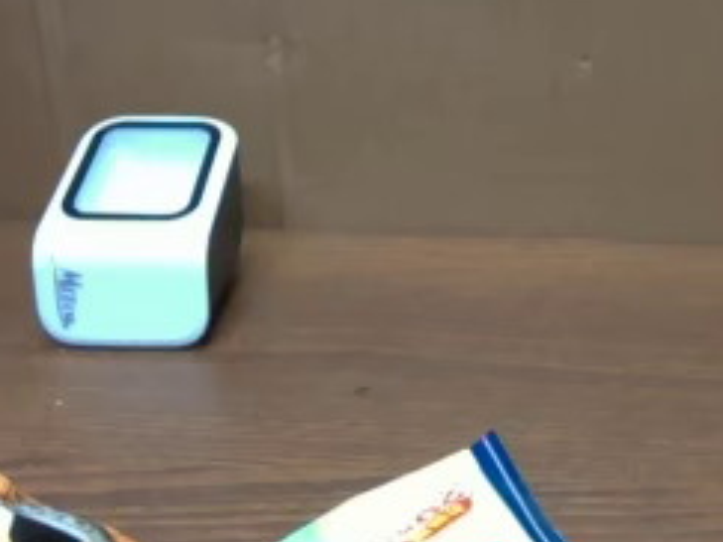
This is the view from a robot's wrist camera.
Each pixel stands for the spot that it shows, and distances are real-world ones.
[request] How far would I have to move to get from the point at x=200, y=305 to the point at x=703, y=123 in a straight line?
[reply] 32.1 cm
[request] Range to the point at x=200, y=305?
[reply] 50.8 cm
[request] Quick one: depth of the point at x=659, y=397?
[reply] 45.1 cm
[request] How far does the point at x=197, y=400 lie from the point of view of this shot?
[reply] 47.3 cm
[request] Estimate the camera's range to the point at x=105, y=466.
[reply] 43.0 cm
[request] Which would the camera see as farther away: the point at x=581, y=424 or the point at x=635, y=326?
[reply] The point at x=635, y=326
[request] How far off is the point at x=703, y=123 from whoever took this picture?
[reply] 58.0 cm
